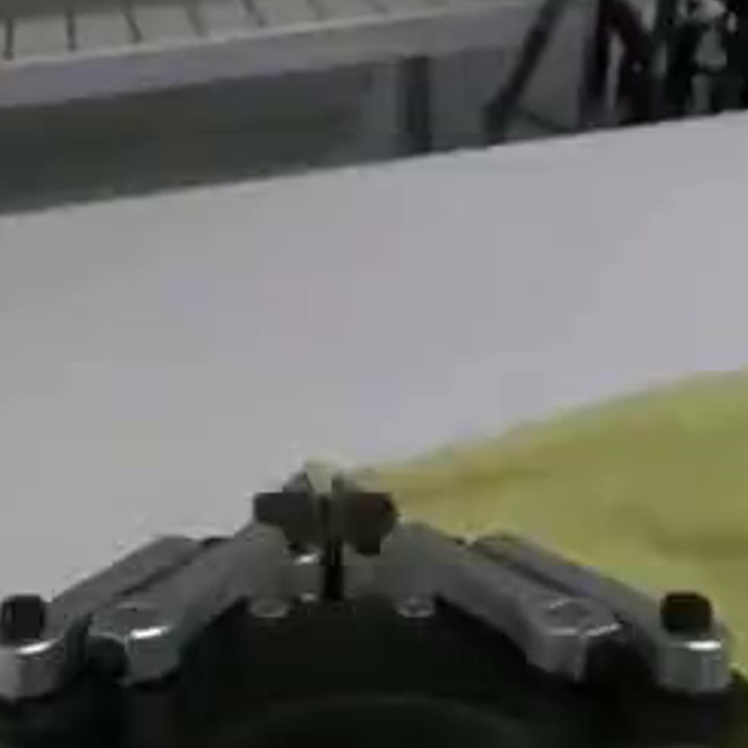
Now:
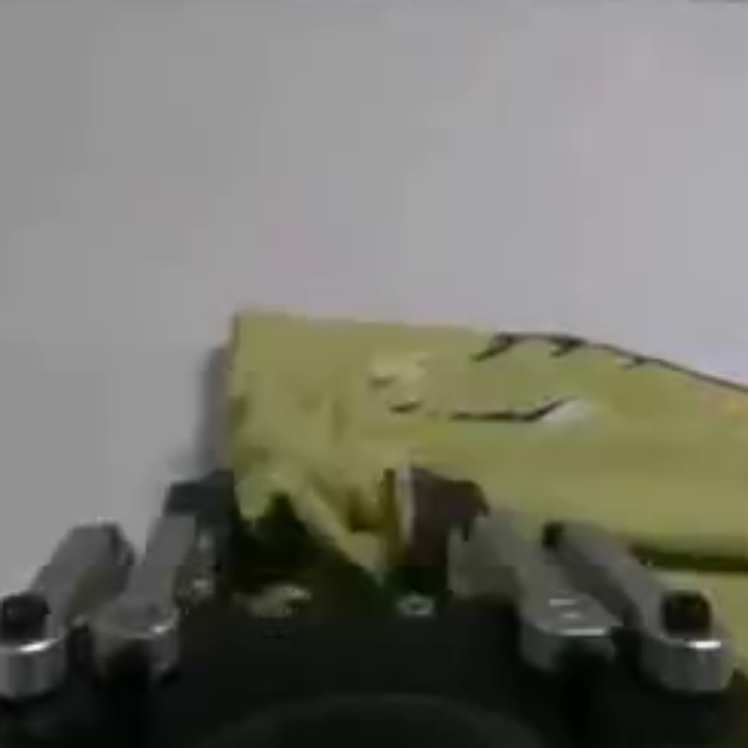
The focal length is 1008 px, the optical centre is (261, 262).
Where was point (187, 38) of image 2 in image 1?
[90, 303]
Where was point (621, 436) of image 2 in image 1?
out of view
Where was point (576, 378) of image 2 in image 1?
out of view
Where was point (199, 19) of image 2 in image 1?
[94, 265]
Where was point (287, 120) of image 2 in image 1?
[278, 436]
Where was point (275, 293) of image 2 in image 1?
out of view
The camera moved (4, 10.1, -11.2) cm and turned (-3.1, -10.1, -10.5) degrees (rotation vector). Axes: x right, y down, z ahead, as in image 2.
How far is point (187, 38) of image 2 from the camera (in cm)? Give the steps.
Same point in image 1: (90, 303)
Lens distortion: small
With the camera's turn undone = (90, 303) rotated by (3.1, 10.1, 10.5) degrees = (269, 233)
Disparity in y = 233 - 38 = 195 px
Pixels from centre = 233 - 262 = -29 px
Depth = (focal length * move down - pixels from centre * move ahead) / disparity = (1008 * 10.1 - (-29) * (-11.2)) / 195 = (10180.8 - 324.8) / 195 = 9856 / 195 = 50.5 cm
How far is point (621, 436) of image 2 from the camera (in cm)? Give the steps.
Same point in image 1: out of view, so can't triangulate
Depth ~ 23.0 cm
